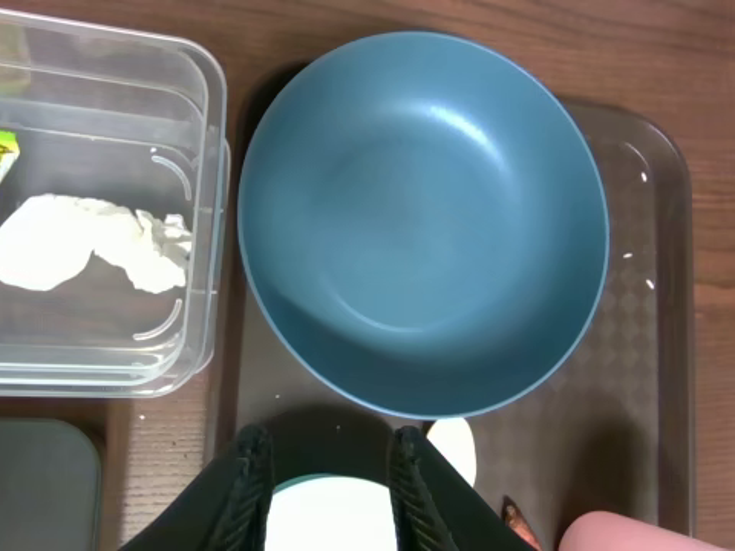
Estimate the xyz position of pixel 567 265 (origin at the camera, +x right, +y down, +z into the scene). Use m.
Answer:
(0.114, -0.006, 0.295)

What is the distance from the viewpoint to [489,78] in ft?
0.951

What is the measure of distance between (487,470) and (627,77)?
0.288m

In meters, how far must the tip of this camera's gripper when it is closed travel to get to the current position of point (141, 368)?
0.186

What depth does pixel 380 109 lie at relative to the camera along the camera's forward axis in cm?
30.0

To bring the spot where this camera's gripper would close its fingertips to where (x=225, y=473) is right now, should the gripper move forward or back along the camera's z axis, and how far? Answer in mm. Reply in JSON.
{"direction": "back", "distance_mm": 24}

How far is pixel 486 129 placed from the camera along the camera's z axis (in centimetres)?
31.0

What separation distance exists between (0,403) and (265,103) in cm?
21.9

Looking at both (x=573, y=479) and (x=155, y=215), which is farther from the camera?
(x=573, y=479)

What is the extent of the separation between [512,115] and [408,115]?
6.1cm

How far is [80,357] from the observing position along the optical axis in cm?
25.0

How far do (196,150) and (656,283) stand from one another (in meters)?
0.310

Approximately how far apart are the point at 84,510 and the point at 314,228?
194 millimetres

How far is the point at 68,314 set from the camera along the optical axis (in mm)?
250

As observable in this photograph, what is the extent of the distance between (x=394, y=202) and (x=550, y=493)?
0.205m

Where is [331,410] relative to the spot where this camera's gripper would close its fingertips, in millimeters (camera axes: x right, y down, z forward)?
(-13, 44, 190)

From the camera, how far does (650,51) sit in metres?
0.374

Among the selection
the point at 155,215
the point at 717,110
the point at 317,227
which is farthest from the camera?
the point at 717,110

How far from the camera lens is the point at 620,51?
36.7cm

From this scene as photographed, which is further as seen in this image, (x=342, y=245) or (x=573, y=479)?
(x=573, y=479)

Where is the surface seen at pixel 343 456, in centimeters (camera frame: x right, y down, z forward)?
(-1.4, 10.4, 28.3)

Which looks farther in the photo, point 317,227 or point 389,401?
point 317,227

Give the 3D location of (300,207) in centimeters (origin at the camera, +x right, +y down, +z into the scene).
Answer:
(-3.9, -4.0, 28.7)

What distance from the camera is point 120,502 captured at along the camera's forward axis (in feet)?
0.822

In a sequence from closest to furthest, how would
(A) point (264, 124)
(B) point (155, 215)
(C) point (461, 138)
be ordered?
(A) point (264, 124)
(B) point (155, 215)
(C) point (461, 138)

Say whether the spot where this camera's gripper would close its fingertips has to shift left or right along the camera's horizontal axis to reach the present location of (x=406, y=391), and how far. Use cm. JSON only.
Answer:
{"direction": "right", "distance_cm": 2.9}

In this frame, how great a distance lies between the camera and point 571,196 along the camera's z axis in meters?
0.297
